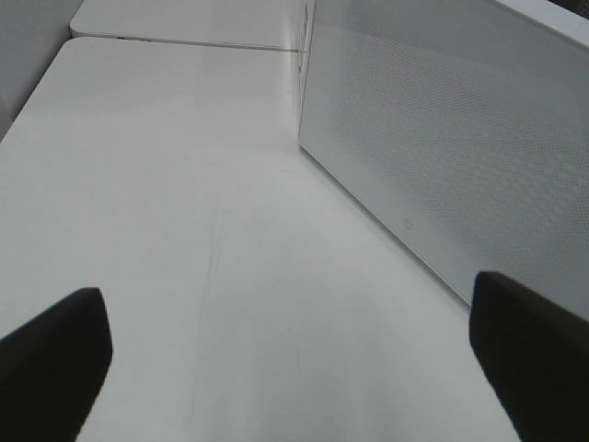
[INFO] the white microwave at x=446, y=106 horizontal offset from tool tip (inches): 5 right
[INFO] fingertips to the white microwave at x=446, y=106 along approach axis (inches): 10
